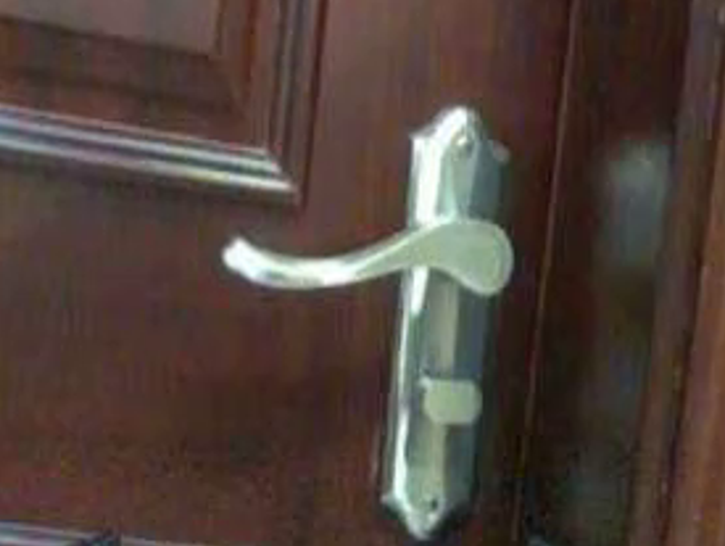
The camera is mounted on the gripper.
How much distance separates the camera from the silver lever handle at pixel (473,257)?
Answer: 14.0 inches
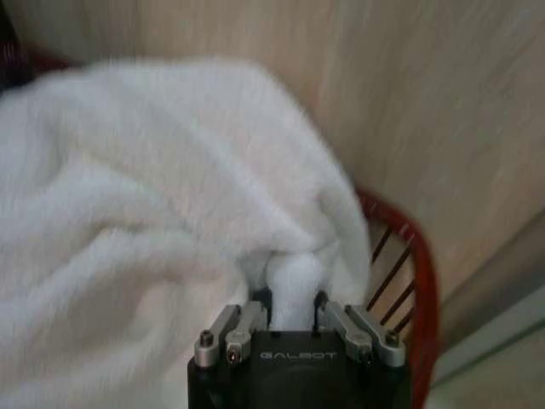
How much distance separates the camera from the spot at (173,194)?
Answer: 6.9 inches
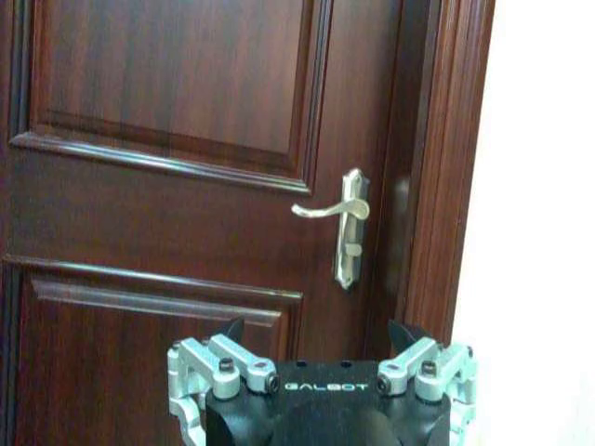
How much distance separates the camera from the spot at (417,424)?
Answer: 4.4 inches
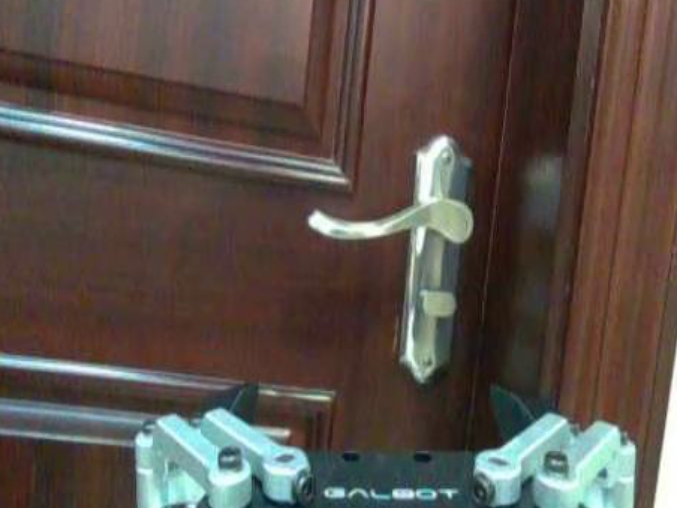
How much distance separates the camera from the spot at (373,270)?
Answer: 15.4 inches
